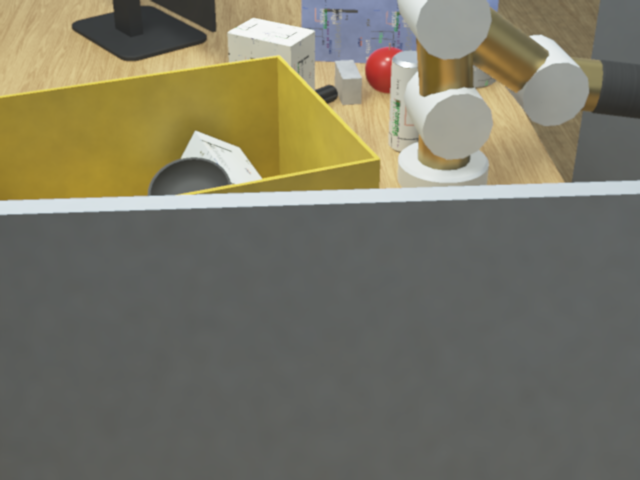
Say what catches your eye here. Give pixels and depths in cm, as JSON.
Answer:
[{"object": "box", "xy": [348, 82], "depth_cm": 150.6}]

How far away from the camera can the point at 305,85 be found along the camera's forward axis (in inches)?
45.91

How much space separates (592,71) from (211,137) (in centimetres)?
50.3

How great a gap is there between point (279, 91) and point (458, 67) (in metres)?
0.227

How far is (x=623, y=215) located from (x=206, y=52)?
1.075 metres

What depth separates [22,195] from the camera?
120.4 centimetres

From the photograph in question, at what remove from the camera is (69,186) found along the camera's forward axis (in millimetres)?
1222

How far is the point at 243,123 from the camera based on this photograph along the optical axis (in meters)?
1.269

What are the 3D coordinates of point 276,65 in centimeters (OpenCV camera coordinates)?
(-5.4, -21.8, 124.6)

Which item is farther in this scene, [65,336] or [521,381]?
[521,381]

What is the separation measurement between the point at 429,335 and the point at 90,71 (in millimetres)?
1006

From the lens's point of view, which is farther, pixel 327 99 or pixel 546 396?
pixel 327 99

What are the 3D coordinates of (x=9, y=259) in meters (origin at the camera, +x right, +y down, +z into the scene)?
(-0.233, 0.015, 0.749)

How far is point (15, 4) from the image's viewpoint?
191.0cm

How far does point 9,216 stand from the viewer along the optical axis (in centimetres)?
72.9

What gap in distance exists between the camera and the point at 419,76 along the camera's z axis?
1233 mm

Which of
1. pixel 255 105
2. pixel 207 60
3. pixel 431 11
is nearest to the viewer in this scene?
pixel 431 11

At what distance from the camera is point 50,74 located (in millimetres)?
1623
